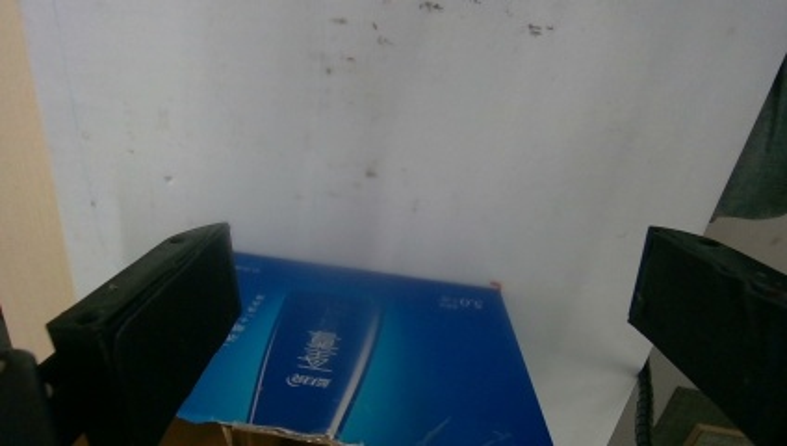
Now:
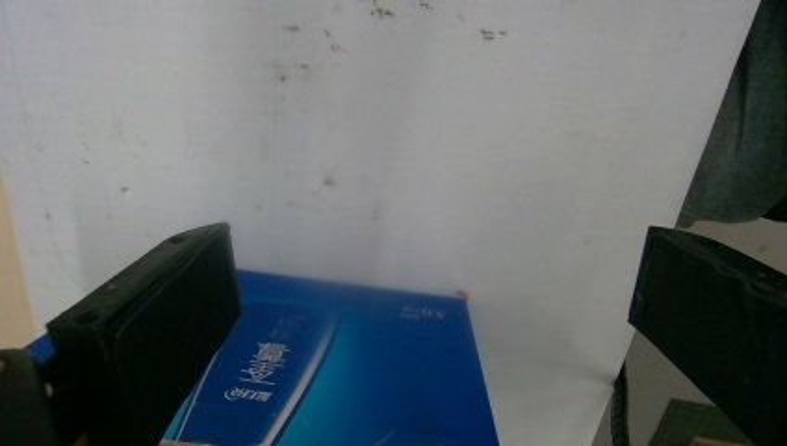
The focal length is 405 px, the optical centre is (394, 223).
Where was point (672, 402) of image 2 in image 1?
[678, 389]
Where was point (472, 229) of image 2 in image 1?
[509, 222]
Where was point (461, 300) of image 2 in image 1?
[495, 290]
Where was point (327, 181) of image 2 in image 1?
[369, 172]
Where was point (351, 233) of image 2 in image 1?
[390, 224]
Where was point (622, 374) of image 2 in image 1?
[647, 366]
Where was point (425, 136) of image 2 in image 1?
[468, 130]
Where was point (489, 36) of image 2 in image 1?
[536, 31]
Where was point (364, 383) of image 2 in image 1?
[416, 371]
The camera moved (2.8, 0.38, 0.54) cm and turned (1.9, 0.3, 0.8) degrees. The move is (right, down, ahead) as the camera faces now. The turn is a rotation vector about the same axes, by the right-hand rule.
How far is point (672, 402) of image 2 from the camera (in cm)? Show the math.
Same point in image 1: (678, 389)
Lens distortion: small
Without the rotation = (678, 389) rotated by (-1.9, -0.3, -0.8) degrees = (681, 400)
Shift in x = 681 - 672 = 9 px, too small to triangulate
Depth ≈ 113.6 cm
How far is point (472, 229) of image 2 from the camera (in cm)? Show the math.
Same point in image 1: (509, 222)
Lens distortion: small
Without the rotation = (509, 222) rotated by (-1.9, -0.3, -0.8) degrees = (507, 234)
Shift in x = 507 - 472 = 35 px
Pixels from centre = 507 - 394 = 113 px
Depth = (focal length × move right - pixels from centre × move ahead) / shift = (405 × 2.8 - 113 × 0.54) / 35 = (1134 - 61.02) / 35 = 1072.98 / 35 = 30.7 cm
